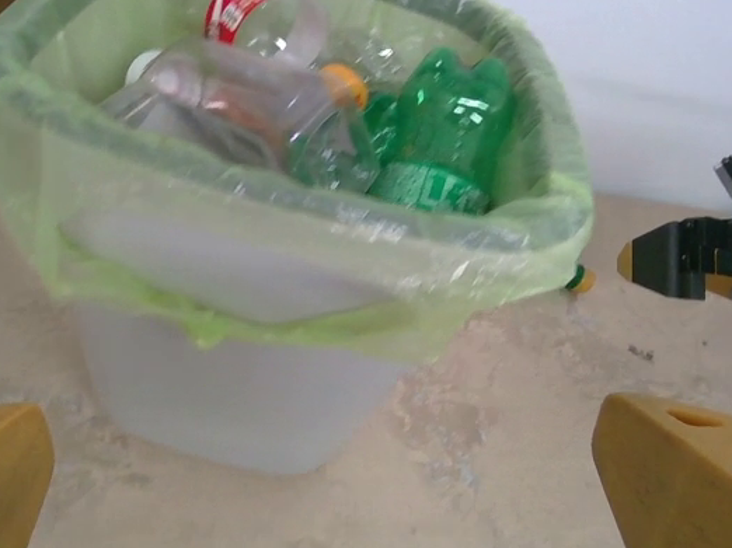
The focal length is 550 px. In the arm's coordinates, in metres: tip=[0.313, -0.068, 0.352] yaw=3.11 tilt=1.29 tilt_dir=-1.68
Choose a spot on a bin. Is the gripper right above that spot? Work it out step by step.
Bin: pixel (290, 292)
Where the gripper would land: below the image
Error right in the image ≈ 0.008 m
Error up in the image ≈ 0.088 m
Image right, in the arm's axes = (cos(yaw), sin(yaw)) = (cos(3.11), sin(3.11)) = (-1.000, 0.032)
Image up, in the arm's axes = (-sin(yaw), cos(yaw)) = (-0.032, -1.000)
Move = error right × image right + error up × image up = 0.008 × (-1.000, 0.032) + 0.088 × (-0.032, -1.000) = (-0.011, -0.088) m
Goal = tip + move = (0.313, -0.068) + (-0.011, -0.088) = (0.302, -0.156) m
Length of the move = √((-0.011)² + (-0.088)²) = 0.089 m
Lined up (within 0.02 m)? 0.089 ≥ 0.02, so no
